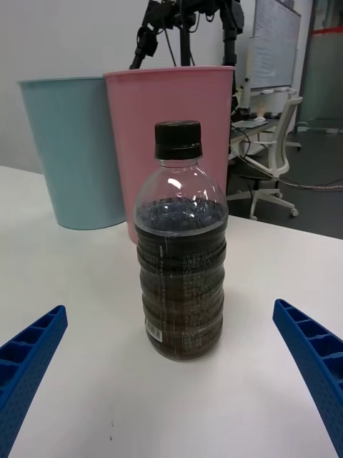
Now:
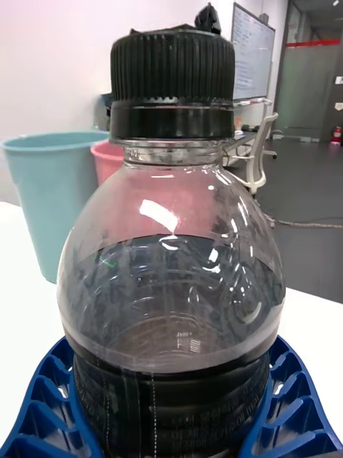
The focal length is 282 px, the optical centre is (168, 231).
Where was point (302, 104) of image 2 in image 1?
[329, 94]
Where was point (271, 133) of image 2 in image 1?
[295, 125]
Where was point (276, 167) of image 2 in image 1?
[300, 158]
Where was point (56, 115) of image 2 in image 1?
hidden
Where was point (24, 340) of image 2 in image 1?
[36, 269]
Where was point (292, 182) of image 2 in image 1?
[317, 173]
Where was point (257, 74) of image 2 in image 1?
[281, 61]
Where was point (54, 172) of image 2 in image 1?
[67, 103]
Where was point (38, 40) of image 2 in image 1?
[60, 26]
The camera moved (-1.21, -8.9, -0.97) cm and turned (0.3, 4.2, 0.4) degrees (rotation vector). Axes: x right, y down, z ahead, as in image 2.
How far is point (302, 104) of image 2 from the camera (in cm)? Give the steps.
Same point in image 1: (329, 94)
Lens distortion: small
Corrected for the turn = (329, 94) rotated by (-0.3, -4.2, -0.4) degrees = (301, 100)
Disparity in y = 100 - 104 = -4 px, too small to triangulate
Depth ~ 576.0 cm
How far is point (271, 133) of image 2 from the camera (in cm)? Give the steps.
Same point in image 1: (295, 125)
Lens distortion: small
Corrected for the turn = (295, 125) rotated by (-0.3, -4.2, -0.4) degrees = (270, 129)
Disparity in y = 129 - 133 = -4 px, too small to triangulate
Depth ~ 631.1 cm
